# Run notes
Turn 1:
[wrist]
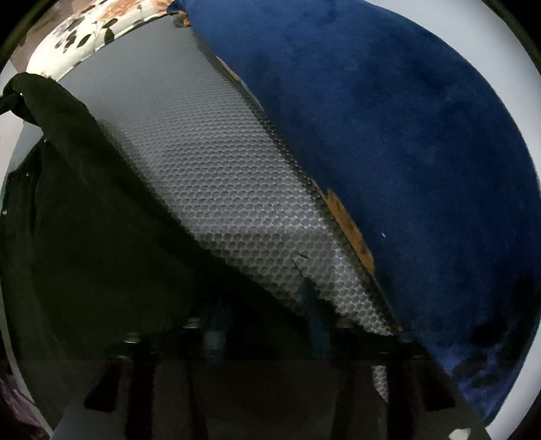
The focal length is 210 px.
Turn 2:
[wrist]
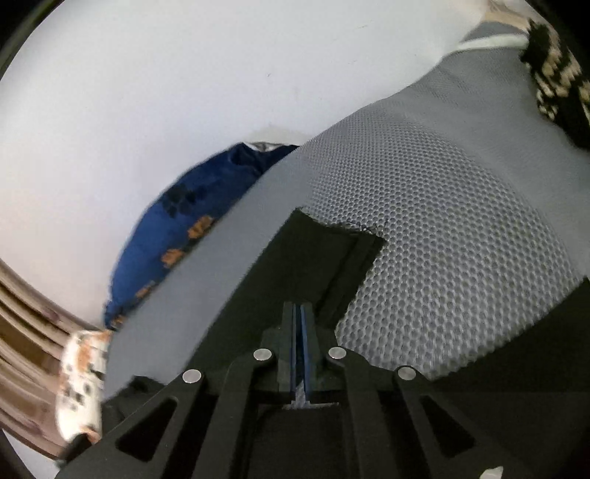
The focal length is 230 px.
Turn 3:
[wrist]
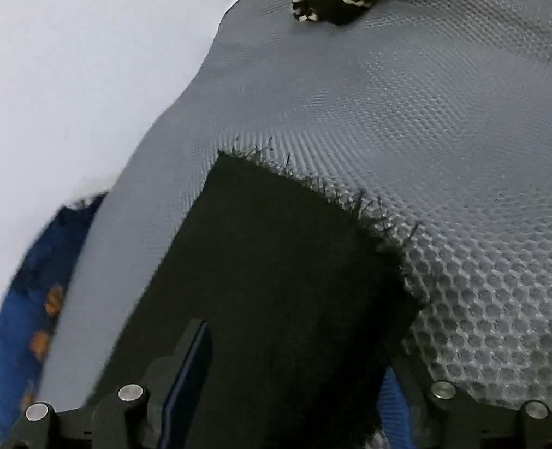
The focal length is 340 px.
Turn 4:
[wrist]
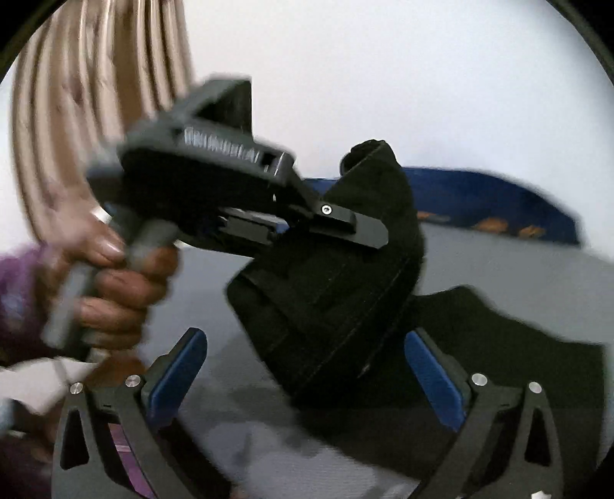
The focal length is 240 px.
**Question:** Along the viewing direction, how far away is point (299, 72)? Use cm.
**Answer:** ~56.6 centimetres

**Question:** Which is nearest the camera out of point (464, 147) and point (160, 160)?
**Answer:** point (160, 160)

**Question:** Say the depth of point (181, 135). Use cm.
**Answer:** ~7.8 centimetres

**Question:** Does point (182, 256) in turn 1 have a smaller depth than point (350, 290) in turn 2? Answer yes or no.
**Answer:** yes

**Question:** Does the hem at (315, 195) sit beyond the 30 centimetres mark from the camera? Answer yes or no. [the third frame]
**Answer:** no

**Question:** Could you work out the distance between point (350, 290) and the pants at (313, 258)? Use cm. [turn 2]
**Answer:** ~4.7 centimetres

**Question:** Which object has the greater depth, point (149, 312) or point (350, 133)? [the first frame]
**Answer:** point (149, 312)

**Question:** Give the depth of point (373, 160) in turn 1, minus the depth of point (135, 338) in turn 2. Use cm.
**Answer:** -34.7 centimetres

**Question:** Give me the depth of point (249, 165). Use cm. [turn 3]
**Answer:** ~21.0 centimetres

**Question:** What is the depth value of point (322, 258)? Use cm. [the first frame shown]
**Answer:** ~12.3 centimetres

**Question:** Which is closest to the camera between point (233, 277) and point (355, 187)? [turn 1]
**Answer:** point (355, 187)

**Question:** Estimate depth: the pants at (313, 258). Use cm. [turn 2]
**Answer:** ~18.9 centimetres

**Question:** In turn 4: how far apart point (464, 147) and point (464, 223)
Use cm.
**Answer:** ~19.3 centimetres

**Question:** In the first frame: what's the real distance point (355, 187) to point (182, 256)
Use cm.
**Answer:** ~10.4 centimetres

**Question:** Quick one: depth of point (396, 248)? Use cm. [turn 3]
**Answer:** ~13.1 centimetres

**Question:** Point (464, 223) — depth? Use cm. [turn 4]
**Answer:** ~42.4 centimetres

